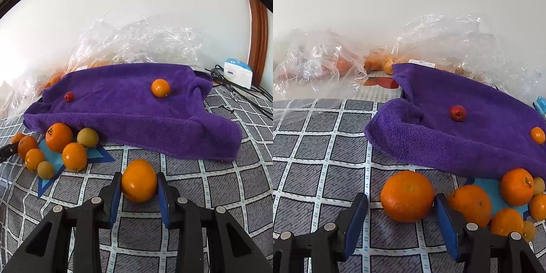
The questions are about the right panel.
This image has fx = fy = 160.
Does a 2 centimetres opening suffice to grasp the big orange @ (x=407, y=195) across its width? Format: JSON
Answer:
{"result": false}
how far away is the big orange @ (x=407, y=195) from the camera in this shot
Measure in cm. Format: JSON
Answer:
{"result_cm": 10.1}
